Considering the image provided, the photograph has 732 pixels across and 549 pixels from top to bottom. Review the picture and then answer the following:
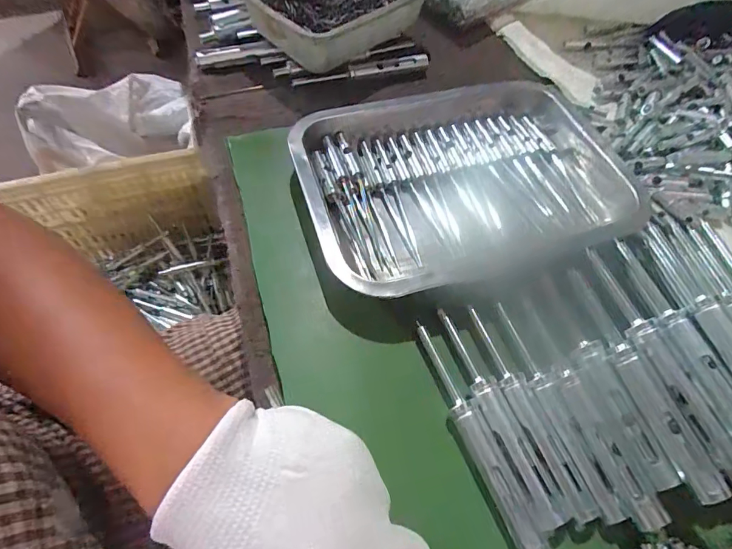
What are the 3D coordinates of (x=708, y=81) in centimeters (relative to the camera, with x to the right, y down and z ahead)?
(34.3, -19.3, 44.5)

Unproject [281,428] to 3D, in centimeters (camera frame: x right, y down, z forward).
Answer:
(-3.9, 7.1, 20.6)

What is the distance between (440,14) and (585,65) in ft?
0.587

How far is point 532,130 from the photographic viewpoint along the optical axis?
420mm

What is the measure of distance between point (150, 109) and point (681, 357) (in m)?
1.039

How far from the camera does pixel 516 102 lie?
422mm

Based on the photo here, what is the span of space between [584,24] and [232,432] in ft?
1.937

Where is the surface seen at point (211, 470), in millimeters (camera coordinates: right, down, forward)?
(-65, 83, 188)

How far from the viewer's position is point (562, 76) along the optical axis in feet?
1.564

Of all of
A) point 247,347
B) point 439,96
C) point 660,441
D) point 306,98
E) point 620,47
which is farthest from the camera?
point 620,47

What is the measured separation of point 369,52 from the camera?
466mm

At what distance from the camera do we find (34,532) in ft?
0.641

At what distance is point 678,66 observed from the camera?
0.468 meters

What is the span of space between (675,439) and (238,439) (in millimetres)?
237

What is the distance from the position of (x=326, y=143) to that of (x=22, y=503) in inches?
11.99

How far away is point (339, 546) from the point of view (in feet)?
0.602

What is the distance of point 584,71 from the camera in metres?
0.483

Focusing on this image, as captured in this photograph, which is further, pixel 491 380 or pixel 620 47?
pixel 620 47

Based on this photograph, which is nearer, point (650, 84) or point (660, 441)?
point (660, 441)

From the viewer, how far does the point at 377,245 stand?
0.349 metres

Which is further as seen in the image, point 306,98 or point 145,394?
point 306,98

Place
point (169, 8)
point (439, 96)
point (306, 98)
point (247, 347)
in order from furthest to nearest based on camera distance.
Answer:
point (169, 8) > point (306, 98) > point (439, 96) > point (247, 347)

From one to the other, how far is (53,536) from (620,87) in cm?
57.6
